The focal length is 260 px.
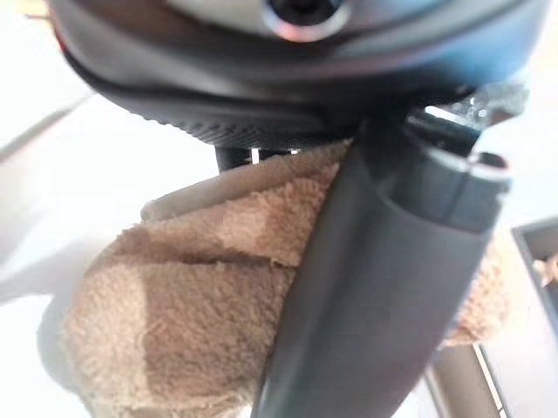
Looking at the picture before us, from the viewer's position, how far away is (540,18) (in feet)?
0.14

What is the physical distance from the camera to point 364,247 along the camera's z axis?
64 mm

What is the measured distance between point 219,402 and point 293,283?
4.2cm

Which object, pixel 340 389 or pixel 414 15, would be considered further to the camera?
pixel 340 389

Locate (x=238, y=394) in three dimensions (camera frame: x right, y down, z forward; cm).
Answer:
(-1.6, 5.3, 8.1)

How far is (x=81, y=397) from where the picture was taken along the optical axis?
77 mm

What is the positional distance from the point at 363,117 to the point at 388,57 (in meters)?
0.02

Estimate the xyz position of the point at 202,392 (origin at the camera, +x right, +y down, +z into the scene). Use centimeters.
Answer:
(-2.5, 5.0, 7.7)

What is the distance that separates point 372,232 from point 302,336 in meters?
0.04

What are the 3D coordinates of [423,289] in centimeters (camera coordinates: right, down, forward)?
(3.1, 1.7, 6.3)

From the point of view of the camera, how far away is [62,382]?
0.10 meters

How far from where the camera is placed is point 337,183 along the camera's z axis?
6.9 cm

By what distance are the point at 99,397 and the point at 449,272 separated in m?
0.10

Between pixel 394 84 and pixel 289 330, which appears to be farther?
pixel 289 330

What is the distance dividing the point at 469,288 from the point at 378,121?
4.5 centimetres

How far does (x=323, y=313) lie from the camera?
0.07m

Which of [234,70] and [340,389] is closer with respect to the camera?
[234,70]

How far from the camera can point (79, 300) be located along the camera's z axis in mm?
77

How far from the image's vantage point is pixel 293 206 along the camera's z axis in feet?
0.26

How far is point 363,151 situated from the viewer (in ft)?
0.21

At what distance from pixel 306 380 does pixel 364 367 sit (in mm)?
17
